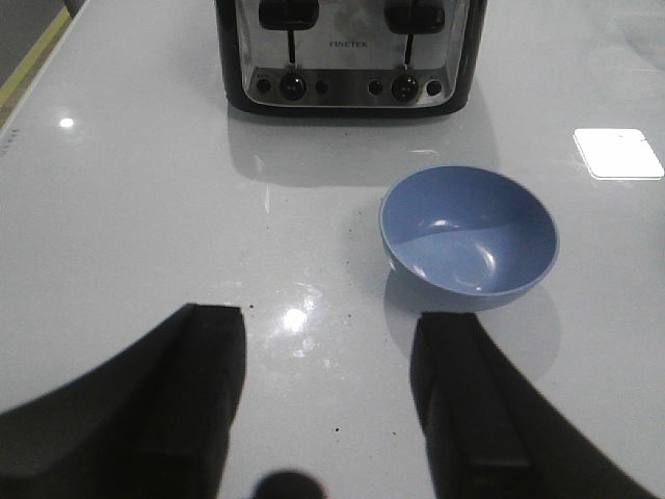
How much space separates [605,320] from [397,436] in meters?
0.19

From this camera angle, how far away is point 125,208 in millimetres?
474

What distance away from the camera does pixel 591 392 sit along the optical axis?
0.36 metres

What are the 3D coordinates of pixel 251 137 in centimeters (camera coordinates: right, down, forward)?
(-8.7, -9.5, 54.5)

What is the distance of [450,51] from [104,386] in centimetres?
48.6

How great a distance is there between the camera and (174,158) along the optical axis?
20.51 inches

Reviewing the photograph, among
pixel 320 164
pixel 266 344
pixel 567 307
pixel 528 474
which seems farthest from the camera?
pixel 320 164

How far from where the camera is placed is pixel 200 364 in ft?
0.31

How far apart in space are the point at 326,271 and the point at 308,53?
222 millimetres

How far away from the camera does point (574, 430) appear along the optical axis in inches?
3.07

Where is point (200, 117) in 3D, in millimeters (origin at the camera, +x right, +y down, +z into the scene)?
(-148, -120, 566)

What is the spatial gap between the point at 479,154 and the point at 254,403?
1.103 feet

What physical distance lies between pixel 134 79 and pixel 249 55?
0.629 ft

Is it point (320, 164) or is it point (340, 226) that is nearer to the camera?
point (340, 226)

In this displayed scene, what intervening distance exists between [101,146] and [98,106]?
2.85 inches

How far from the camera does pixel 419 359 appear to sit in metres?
0.11

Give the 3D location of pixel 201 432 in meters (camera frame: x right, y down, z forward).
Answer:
(-0.021, 0.032, 0.080)

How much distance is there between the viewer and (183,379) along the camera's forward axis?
91 mm

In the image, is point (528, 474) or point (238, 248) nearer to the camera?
point (528, 474)

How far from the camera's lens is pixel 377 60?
0.51m

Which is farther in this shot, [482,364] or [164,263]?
[164,263]

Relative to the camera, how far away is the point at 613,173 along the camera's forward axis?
51.3 cm

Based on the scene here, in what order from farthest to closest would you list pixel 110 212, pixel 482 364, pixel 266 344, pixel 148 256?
pixel 110 212 > pixel 148 256 > pixel 266 344 > pixel 482 364
